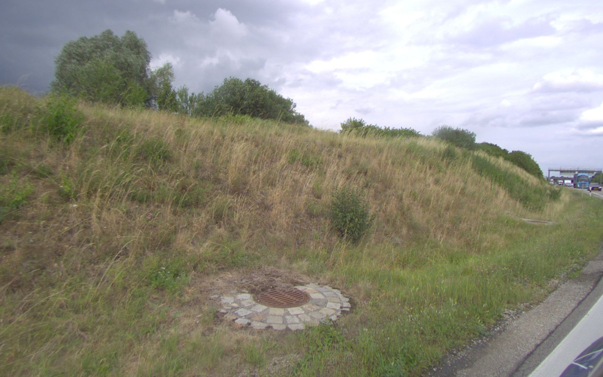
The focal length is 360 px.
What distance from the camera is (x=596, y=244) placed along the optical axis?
9.41 metres

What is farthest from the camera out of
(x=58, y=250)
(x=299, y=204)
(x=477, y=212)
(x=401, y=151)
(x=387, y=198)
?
(x=401, y=151)

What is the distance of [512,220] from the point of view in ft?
45.6

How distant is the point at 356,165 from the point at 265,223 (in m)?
5.94

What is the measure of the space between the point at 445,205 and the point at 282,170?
6.89 metres

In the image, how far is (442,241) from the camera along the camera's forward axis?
9.58m

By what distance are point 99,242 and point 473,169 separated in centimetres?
2007

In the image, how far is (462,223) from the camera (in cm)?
1236

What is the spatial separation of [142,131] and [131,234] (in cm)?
351

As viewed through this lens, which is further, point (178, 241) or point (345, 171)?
point (345, 171)

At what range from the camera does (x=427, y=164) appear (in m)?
17.2

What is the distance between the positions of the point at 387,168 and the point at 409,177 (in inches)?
40.5

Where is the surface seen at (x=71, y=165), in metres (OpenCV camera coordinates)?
(-4.04, -0.39, 6.25)

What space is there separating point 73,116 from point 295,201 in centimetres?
495

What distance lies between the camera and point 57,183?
18.8ft

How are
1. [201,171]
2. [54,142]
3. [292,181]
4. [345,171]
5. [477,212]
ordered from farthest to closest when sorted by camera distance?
[477,212], [345,171], [292,181], [201,171], [54,142]

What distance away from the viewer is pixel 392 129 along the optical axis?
38955 mm

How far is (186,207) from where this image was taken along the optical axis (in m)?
6.71

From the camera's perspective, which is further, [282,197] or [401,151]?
[401,151]

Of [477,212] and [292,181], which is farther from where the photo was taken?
[477,212]

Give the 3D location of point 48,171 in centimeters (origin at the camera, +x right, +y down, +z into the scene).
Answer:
(-418, -28, 586)

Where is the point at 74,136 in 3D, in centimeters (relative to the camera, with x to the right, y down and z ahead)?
(-425, -93, 664)

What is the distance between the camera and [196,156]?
8249 millimetres
